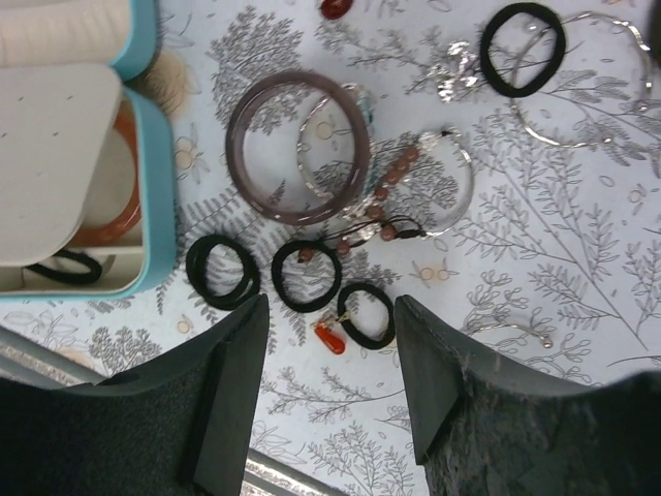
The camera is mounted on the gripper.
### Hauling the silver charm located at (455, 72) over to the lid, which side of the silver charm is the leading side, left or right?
Left.

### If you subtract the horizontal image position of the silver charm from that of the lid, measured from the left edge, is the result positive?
No.

